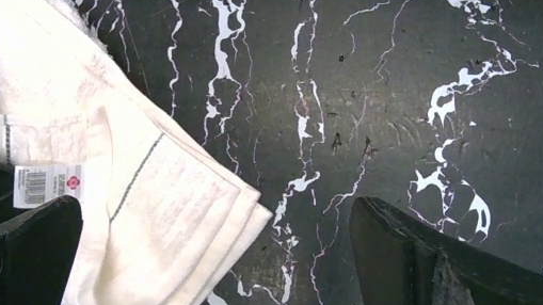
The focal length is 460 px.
(1) How far do I need to slide sideways to line up with the barcode label seen at (48, 181)? A rough figure will do.
Solution: 11 centimetres to the left
(2) How far do I need to slide sideways to line up with the towel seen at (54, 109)? A rough figure will do.
Solution: 11 centimetres to the left
(3) In the approach direction, what's the distance between the fingertips and the towel? A rough figure will do.
Solution: 14 centimetres
(4) what's the forward distance to the barcode label seen at (48, 181) from the fingertips along the approach axis
A rough figure will do.
Solution: 10 centimetres
